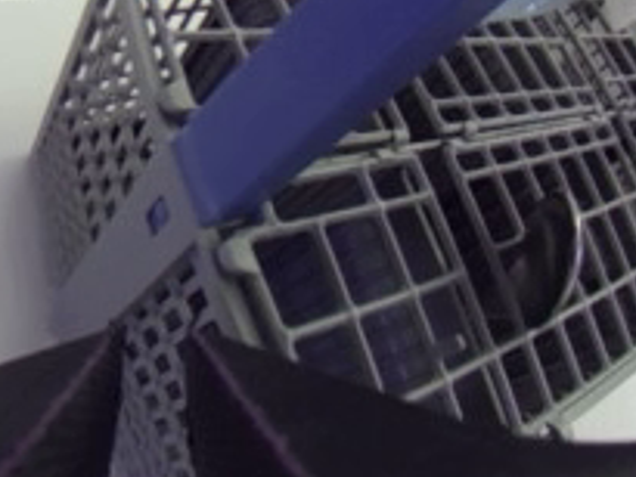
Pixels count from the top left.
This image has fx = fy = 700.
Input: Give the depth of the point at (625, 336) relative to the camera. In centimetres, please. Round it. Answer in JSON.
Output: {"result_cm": 18}
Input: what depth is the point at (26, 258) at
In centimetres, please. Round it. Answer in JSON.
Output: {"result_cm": 22}
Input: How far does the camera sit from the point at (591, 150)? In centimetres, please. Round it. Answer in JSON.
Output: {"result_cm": 21}
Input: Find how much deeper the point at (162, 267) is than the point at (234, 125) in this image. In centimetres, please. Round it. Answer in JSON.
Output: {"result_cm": 3}
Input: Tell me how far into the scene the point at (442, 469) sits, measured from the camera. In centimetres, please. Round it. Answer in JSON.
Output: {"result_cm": 5}
